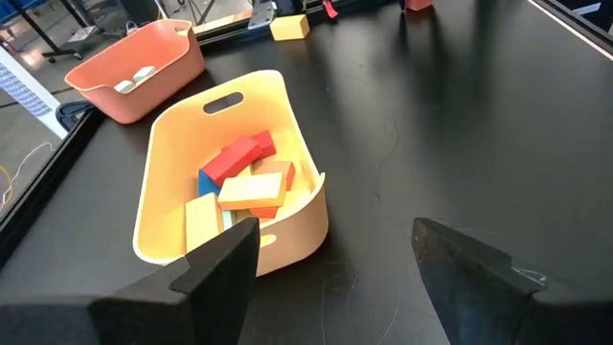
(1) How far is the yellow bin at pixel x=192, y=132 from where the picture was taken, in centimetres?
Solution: 35.4 centimetres
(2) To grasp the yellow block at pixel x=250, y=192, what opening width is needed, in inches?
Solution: 1.2 inches
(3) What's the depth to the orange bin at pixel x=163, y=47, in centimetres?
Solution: 61.8 centimetres
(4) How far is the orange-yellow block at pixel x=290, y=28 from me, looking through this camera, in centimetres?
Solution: 53.8 centimetres
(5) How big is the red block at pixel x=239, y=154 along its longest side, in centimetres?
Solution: 6.0 centimetres
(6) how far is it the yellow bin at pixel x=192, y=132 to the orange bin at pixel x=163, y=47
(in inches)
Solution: 14.7 inches
